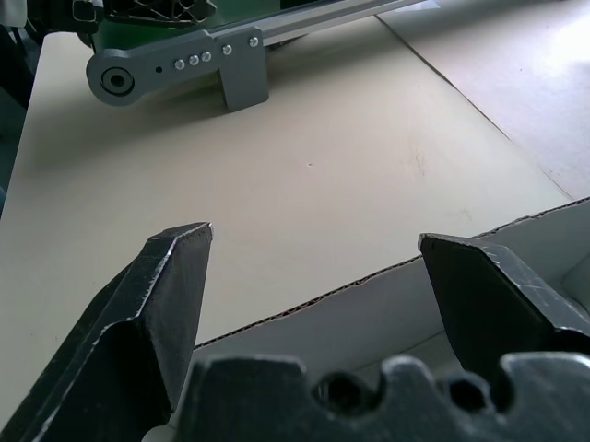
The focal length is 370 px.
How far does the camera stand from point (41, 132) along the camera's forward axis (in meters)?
0.308

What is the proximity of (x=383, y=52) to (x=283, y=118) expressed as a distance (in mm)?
138

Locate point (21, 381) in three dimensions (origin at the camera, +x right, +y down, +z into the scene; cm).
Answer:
(-13.0, 7.8, 17.3)

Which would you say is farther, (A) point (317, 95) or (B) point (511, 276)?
(A) point (317, 95)

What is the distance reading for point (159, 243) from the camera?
7.6 cm

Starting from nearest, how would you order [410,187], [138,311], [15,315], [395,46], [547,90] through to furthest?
[138,311]
[15,315]
[410,187]
[547,90]
[395,46]

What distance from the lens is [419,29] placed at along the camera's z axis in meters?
0.379

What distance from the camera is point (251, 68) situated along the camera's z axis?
0.968ft

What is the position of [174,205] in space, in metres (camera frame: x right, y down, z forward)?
(-0.078, -0.010, 0.243)

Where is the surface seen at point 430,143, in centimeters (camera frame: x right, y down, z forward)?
(10.4, -5.8, 27.1)

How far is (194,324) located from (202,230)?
2.5cm

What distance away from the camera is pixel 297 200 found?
24.3 centimetres

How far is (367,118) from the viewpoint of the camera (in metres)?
0.296

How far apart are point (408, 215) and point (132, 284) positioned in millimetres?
192

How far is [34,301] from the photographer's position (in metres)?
0.200

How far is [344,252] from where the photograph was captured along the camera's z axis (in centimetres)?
21.1

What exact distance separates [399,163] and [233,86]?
0.480ft

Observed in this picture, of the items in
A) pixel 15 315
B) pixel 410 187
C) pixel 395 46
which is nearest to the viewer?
pixel 15 315

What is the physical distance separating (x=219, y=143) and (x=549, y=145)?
241 mm

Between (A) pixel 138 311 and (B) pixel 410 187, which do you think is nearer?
(A) pixel 138 311

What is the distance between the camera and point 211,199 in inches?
9.70

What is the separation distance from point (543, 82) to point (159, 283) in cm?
35.8

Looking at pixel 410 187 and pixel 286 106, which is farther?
pixel 286 106
